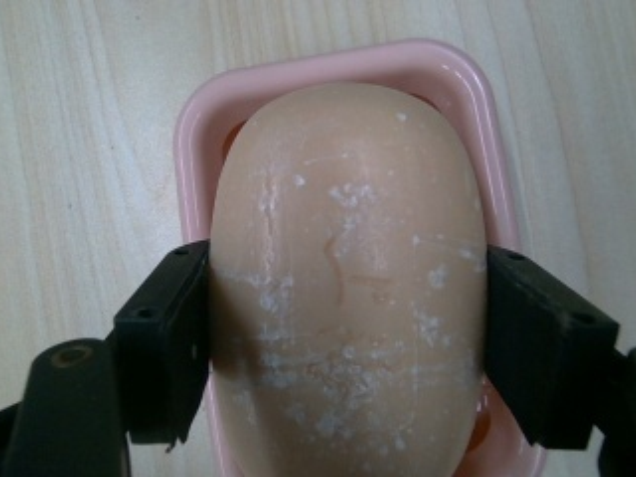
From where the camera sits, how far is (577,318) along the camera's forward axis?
6.7 centimetres

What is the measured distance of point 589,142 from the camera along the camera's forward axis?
0.463 ft

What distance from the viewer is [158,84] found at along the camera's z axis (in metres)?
0.149

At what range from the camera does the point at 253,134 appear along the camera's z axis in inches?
3.20

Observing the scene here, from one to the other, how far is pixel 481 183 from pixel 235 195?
66mm

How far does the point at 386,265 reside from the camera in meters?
0.075

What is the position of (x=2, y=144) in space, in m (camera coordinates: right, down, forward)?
(-0.115, -0.034, 0.151)

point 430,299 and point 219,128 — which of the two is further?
point 219,128

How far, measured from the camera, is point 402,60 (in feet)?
0.366

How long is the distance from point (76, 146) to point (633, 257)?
0.623 ft

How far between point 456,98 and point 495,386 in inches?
2.73

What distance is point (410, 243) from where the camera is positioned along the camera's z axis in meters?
0.076

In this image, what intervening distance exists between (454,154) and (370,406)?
0.048 metres

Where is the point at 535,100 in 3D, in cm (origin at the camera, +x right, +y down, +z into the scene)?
(7.0, -4.5, 14.2)

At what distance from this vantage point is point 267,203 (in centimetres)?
7.6

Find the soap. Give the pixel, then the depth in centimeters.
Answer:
(346, 289), 7.4 centimeters

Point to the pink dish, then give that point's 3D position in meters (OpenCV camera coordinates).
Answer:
(191, 128), at (-0.034, -0.029, 0.114)

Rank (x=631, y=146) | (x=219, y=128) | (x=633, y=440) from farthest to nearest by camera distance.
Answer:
(x=631, y=146) > (x=219, y=128) > (x=633, y=440)

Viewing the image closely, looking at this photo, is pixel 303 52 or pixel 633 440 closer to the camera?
pixel 633 440
